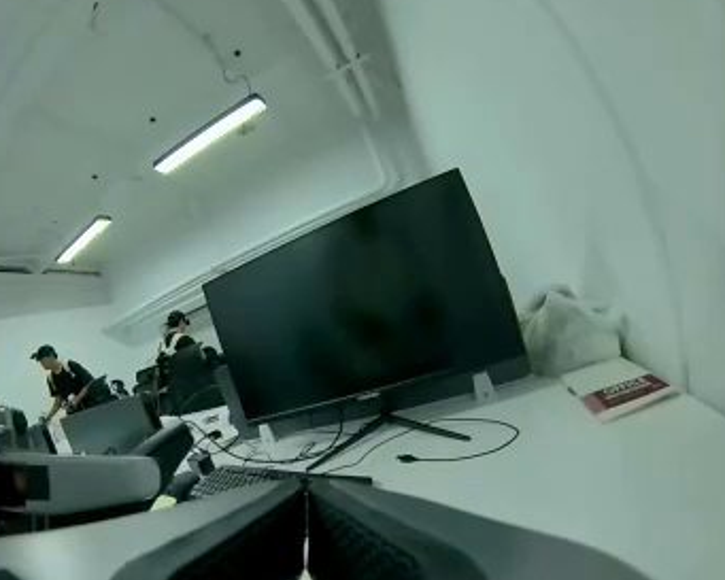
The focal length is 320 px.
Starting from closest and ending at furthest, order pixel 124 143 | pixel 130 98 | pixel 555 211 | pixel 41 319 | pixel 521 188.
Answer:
pixel 555 211, pixel 521 188, pixel 130 98, pixel 124 143, pixel 41 319

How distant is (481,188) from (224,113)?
76.70 inches

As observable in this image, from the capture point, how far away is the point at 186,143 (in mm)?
2226

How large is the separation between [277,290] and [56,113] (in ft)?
9.718

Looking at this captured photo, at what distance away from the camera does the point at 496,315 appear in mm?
559

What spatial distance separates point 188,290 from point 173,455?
3.977 metres

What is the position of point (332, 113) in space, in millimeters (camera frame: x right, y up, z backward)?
(-261, 1785, -3045)

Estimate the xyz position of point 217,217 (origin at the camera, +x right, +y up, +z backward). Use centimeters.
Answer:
(-163.2, 85.2, -341.2)

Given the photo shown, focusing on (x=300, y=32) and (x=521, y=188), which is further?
(x=300, y=32)

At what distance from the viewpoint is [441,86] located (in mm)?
1418

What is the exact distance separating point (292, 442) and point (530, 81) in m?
1.016

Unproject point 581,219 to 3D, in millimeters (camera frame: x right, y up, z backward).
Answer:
(492, 160, -665)

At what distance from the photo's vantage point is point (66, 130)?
78.07 inches

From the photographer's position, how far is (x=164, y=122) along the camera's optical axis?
2500 millimetres

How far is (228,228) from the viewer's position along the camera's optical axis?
3403 millimetres

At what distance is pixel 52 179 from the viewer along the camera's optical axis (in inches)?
91.35

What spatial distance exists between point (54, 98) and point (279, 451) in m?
3.068

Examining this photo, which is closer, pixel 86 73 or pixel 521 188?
pixel 521 188

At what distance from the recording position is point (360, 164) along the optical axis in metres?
3.076

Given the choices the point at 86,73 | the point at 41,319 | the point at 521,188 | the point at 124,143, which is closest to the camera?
the point at 521,188

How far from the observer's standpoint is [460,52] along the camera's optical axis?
0.960 metres

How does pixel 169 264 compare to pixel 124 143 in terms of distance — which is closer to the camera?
pixel 124 143

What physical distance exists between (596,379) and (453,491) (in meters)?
0.354
